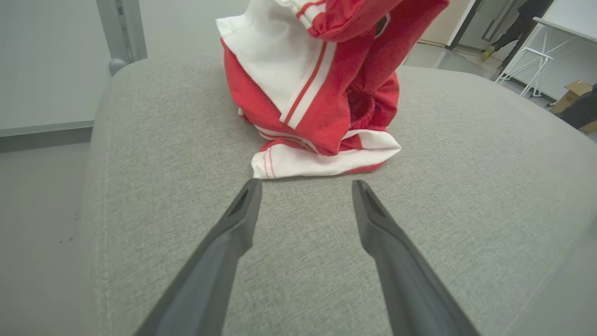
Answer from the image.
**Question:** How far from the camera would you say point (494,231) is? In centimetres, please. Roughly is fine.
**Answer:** About 21 centimetres.

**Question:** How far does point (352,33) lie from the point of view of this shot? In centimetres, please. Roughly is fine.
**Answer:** About 14 centimetres.

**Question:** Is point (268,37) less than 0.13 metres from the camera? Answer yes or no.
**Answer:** No.

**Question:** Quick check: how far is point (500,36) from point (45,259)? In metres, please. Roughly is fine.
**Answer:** About 5.10 metres.

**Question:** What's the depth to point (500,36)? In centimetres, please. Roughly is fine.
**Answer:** About 333 centimetres.

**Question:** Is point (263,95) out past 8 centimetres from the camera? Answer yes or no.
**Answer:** Yes.

